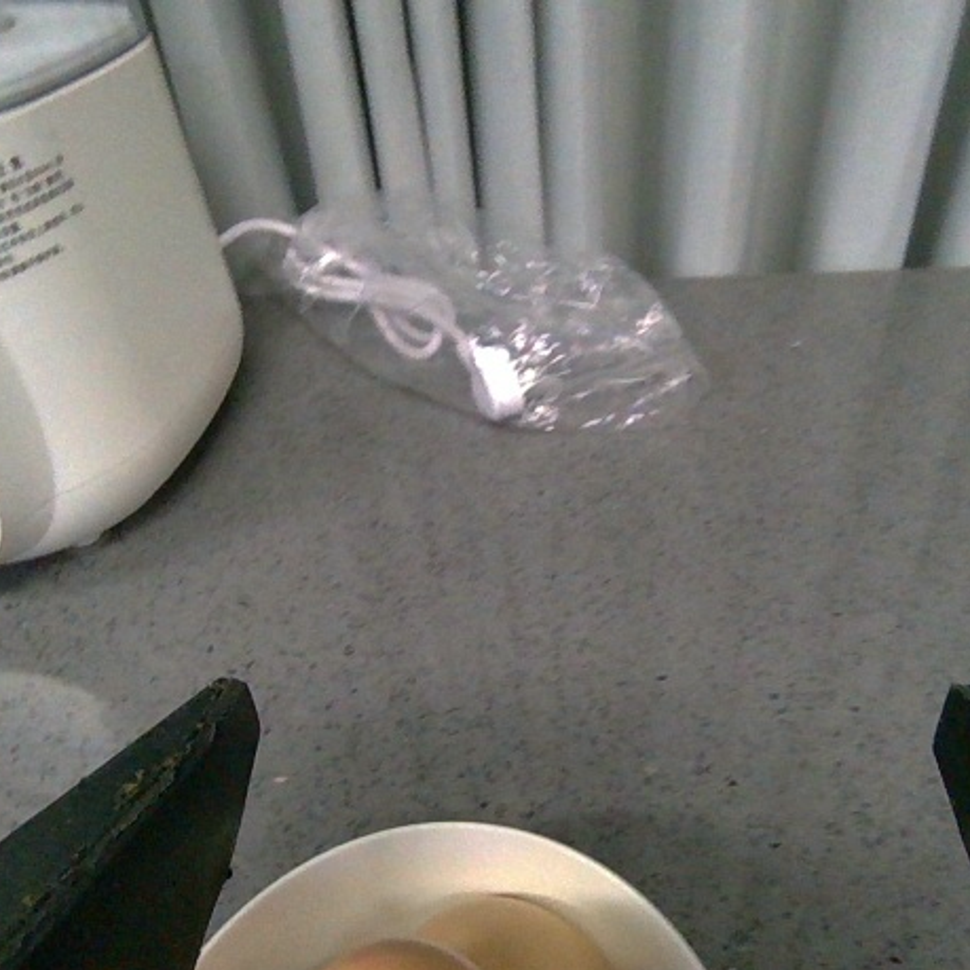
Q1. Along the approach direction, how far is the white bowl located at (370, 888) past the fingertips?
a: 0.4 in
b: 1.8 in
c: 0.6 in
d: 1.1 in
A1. b

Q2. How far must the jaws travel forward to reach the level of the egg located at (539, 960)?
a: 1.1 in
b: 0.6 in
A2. a

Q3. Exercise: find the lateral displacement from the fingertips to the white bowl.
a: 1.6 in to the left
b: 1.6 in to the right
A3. a

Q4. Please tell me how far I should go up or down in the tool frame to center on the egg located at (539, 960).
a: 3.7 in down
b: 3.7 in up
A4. a

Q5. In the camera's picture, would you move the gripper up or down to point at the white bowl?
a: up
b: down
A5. b

